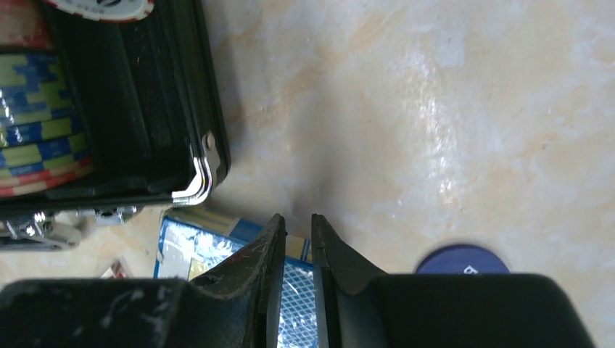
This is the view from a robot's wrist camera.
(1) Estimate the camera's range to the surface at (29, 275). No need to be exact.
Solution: Around 20 cm.
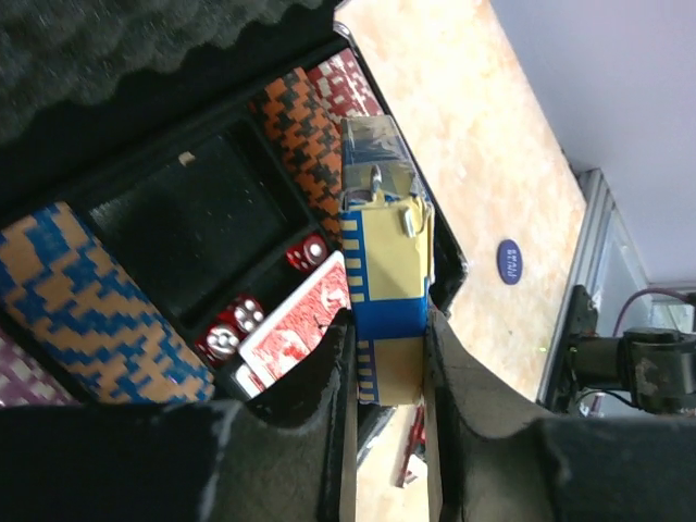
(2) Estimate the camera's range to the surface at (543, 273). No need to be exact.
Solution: Around 53 cm.
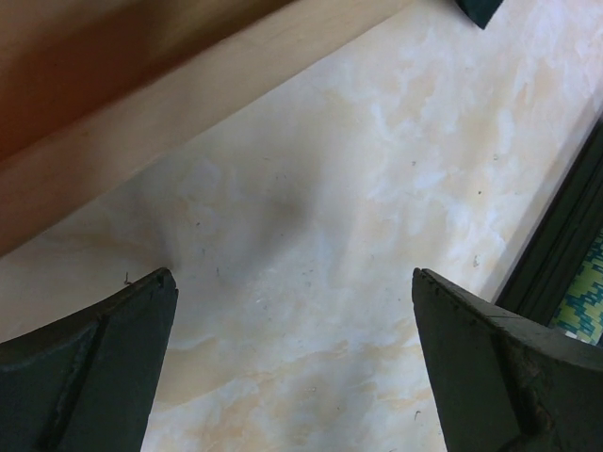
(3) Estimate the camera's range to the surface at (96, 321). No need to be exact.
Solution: Around 9 cm.
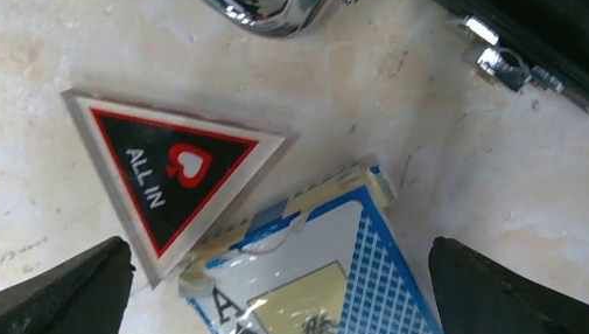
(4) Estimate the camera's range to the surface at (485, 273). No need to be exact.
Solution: Around 11 cm.
